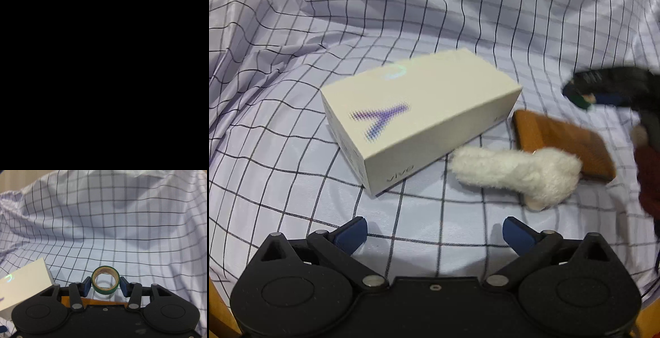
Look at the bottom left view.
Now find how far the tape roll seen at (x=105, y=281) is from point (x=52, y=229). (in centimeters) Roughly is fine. 24 cm
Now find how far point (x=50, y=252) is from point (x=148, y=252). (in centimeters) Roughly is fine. 31 cm
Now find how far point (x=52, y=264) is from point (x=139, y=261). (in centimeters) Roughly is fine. 25 cm
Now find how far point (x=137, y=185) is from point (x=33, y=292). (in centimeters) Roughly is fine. 35 cm
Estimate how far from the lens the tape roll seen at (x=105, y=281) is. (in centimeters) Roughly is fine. 22 cm
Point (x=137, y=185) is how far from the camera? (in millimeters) 205 mm
